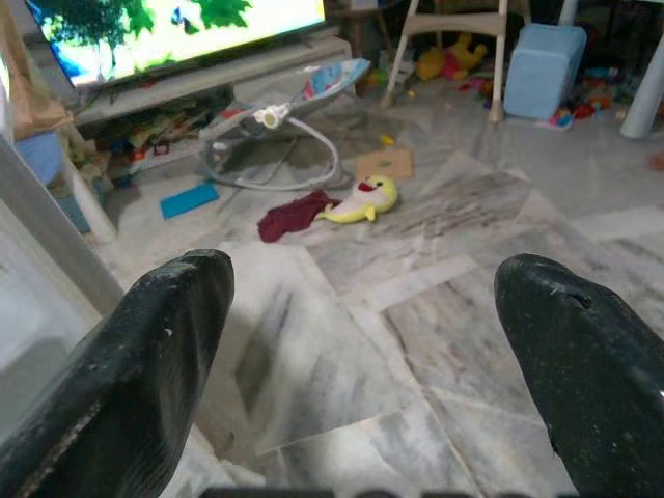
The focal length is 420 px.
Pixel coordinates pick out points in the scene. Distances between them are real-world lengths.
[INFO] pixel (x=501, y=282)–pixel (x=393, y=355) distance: 89.9 centimeters
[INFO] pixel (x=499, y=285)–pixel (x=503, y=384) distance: 87.8 centimeters
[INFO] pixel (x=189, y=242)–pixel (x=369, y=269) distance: 62.1 centimeters
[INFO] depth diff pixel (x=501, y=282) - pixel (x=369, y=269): -108.2 centimeters
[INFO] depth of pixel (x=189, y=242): 139.5 centimeters
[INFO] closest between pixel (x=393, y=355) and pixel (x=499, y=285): pixel (x=499, y=285)
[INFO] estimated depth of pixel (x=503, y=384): 87.3 centimeters
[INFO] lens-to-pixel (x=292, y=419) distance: 88.2 centimeters
